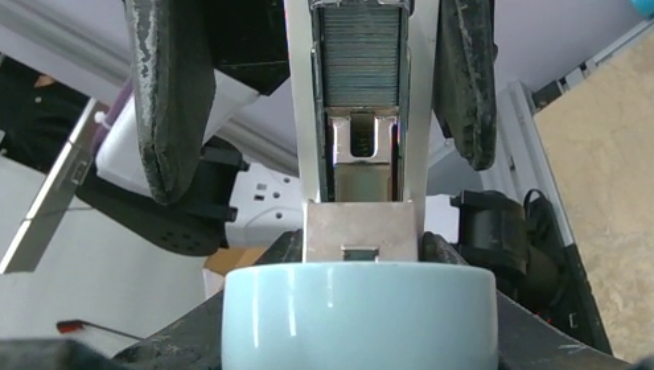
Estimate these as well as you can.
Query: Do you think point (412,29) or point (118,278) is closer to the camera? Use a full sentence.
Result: Of the two, point (412,29) and point (118,278), the one nearest the camera is point (412,29).
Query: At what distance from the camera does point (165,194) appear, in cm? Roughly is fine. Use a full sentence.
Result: Along the camera's viewing axis, point (165,194) is 11 centimeters out.
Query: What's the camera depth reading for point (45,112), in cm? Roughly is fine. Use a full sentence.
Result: From the lens, point (45,112) is about 195 centimeters away.
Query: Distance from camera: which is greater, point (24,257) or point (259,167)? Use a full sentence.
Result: Comparing point (24,257) with point (259,167), the object at greater depth is point (24,257).
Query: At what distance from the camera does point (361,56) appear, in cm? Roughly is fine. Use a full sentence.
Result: From the viewpoint of this photo, point (361,56) is 10 centimeters away.
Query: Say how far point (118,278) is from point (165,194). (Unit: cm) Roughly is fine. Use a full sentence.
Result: Measured in 3D, the distance from point (118,278) to point (165,194) is 313 centimeters.
